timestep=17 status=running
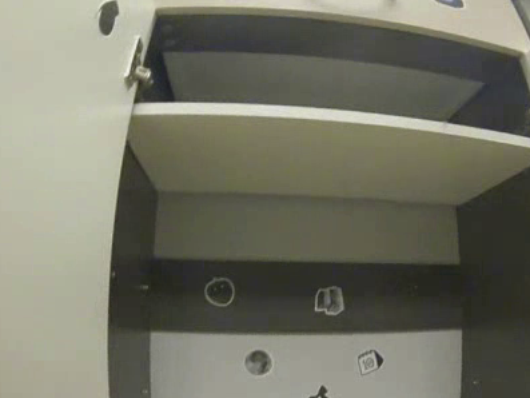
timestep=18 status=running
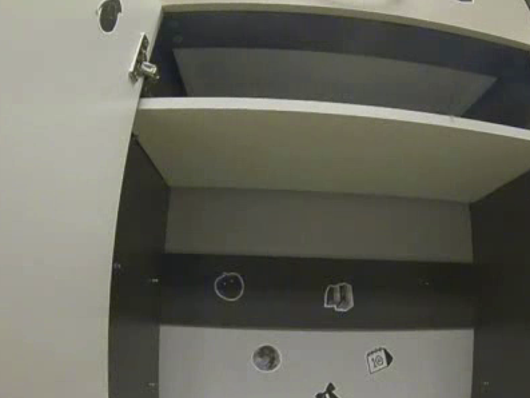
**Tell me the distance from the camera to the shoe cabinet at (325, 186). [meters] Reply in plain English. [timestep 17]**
Looking through the camera, the shoe cabinet at (325, 186) is about 0.561 meters away.

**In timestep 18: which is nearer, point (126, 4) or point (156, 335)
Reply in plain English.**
Looking at point (126, 4) and point (156, 335), the camera sits closer to point (126, 4).

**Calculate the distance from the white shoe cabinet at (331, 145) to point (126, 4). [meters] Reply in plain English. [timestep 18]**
Taking depth into account, the white shoe cabinet at (331, 145) and point (126, 4) are 0.257 meters apart.

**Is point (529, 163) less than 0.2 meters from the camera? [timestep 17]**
no

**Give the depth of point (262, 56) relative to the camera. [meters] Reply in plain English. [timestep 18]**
Relative to the camera, point (262, 56) sits at a depth of 0.509 meters.

